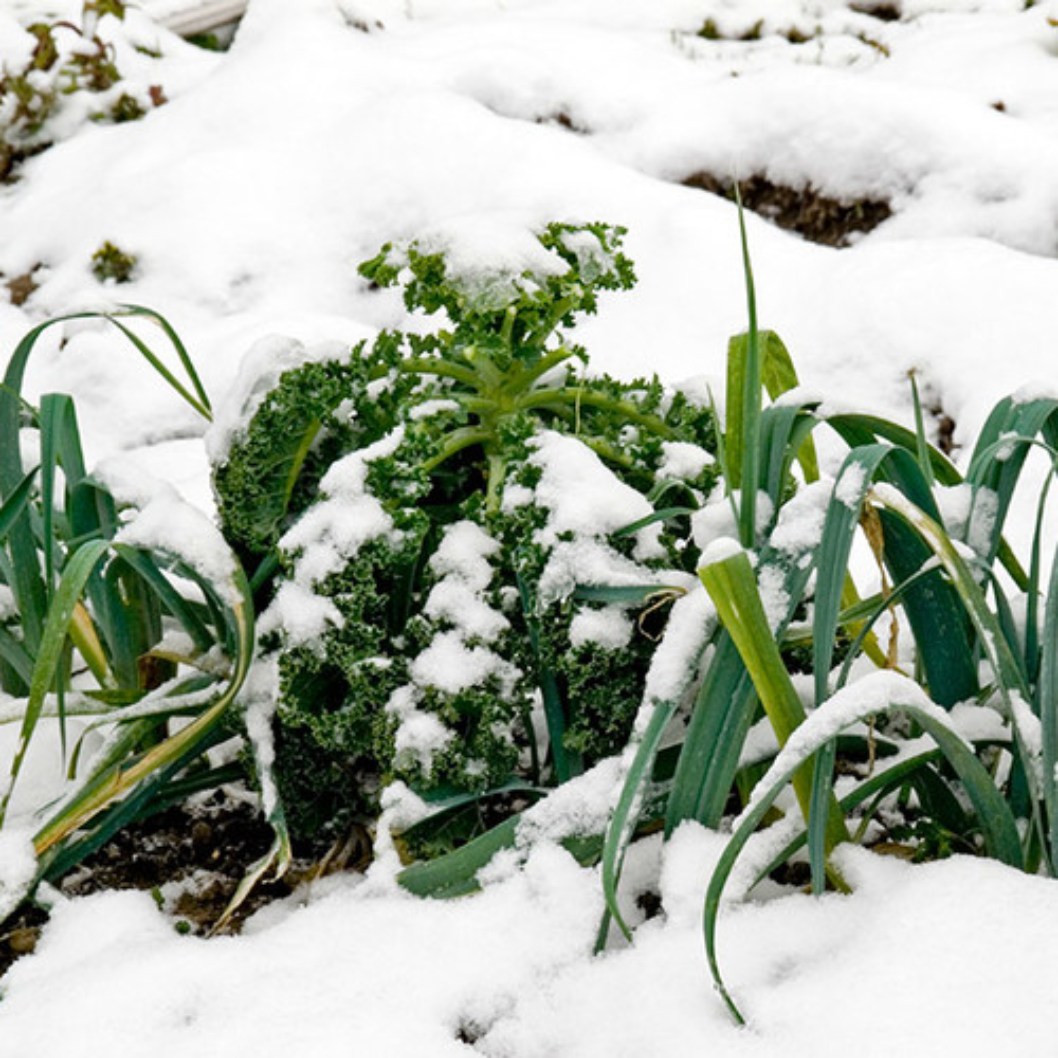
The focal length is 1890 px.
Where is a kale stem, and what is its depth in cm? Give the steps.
Pixel: (595, 403)
Opposite edges: (517, 398), (671, 428)
Size in the image = √((671 − 517)² + (428 − 398)²) = 157 px
Real size ≈ 12.6 cm
Depth = focal length × real size ÷ size in the image = 1890 × 12.6 ÷ 157 = 151.7 cm
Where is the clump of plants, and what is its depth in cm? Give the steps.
Pixel: (462, 538)
Opposite edges: (369, 817), (559, 225)
Size in the image = √((559 − 369)² + (817 − 225)²) = 622 px
Real size ≈ 47.6 cm
Depth = focal length × real size ÷ size in the image = 1890 × 47.6 ÷ 622 = 144.6 cm
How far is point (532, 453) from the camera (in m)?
1.437
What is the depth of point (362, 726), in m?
1.437
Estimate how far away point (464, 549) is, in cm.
143.5
